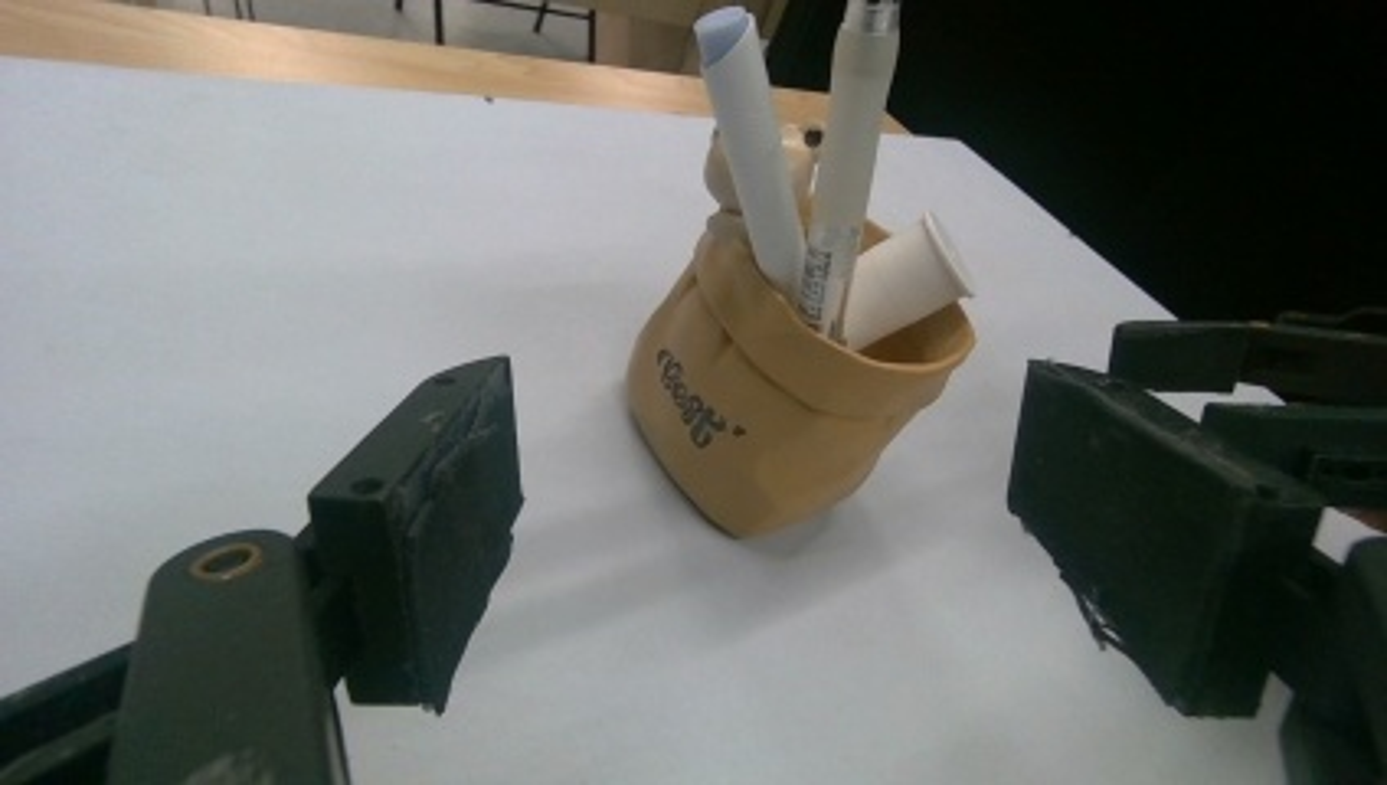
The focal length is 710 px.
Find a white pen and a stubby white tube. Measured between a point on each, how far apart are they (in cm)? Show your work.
White pen: pixel (868, 34), depth ≈ 12.8 cm
Stubby white tube: pixel (763, 155), depth ≈ 15.0 cm
Difference across the image ≈ 2.2 cm
Depth difference = 15.0 - 12.8 = 2.2 cm
Straight-line distance = √(difference across the image² + depth difference²) = √(2.2² + 2.2²) = 3.1 cm
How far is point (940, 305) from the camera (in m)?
0.190
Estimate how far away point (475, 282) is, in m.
0.256
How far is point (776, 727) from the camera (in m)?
0.177
